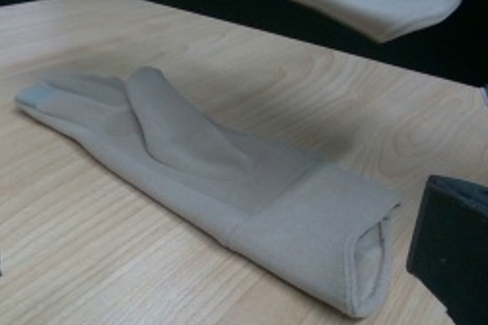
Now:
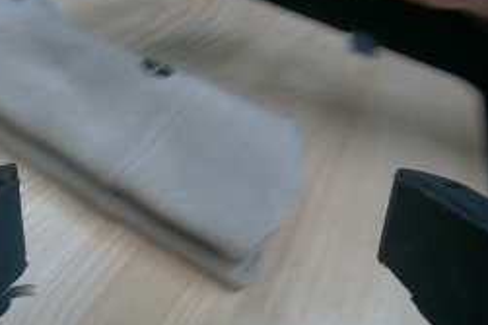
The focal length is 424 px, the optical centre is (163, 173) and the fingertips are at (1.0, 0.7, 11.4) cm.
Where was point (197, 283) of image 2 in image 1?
[315, 313]
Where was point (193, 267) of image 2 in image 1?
[310, 299]
